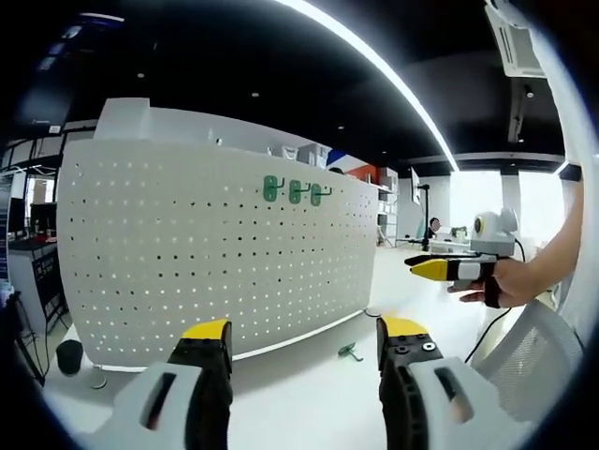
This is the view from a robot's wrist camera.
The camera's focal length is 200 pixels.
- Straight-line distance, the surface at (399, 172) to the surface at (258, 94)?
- 426 cm
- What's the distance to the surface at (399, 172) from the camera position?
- 490 cm
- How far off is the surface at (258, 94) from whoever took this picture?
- 219 cm
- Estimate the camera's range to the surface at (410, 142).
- 347 cm
